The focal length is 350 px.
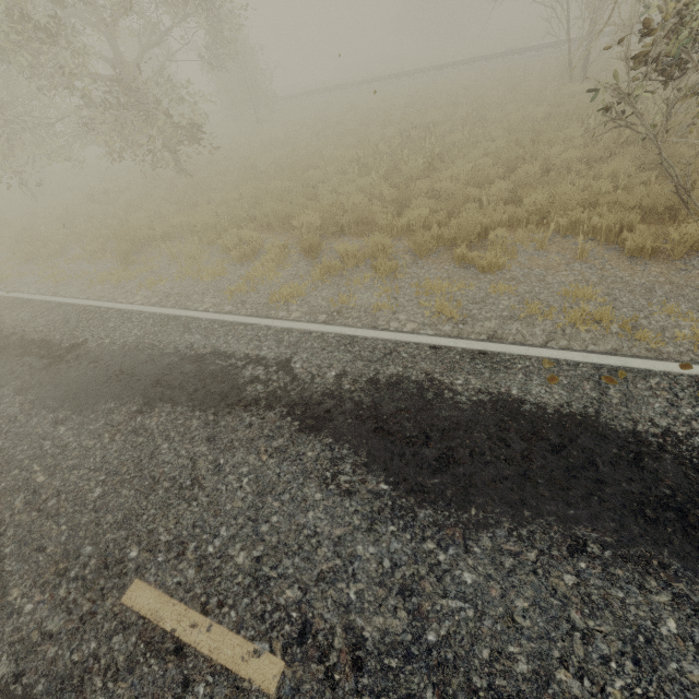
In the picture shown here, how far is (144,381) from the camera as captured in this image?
4984mm

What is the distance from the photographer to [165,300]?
7.20 metres

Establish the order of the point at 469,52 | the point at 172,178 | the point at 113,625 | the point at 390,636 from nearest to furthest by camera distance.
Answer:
1. the point at 390,636
2. the point at 113,625
3. the point at 172,178
4. the point at 469,52

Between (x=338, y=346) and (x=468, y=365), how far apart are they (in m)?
1.74

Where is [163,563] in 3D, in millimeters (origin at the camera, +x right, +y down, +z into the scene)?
(-1605, 1840, 3012)

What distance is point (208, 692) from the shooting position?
233 centimetres

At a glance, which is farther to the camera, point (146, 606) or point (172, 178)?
point (172, 178)

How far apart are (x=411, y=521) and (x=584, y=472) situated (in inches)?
60.5

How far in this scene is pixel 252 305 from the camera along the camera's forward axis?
254 inches

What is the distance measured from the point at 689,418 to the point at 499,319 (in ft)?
7.47

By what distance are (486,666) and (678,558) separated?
1532 millimetres

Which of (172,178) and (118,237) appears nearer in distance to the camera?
(118,237)

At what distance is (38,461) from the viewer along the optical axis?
417 centimetres

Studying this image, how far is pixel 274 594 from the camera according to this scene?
8.79 ft

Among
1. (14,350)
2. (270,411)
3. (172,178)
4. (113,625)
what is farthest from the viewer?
(172,178)

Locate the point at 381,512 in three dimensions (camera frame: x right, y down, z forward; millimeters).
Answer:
(276, 1401, 2998)

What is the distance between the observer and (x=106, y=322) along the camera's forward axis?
6.62 m

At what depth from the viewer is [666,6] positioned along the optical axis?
14.8 ft

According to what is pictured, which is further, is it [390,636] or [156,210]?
[156,210]

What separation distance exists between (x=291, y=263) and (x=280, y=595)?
6.11 meters

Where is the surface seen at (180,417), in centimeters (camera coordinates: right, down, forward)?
(-207, 84, 430)

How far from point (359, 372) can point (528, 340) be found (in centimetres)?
222

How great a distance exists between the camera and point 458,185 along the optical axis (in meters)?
7.91
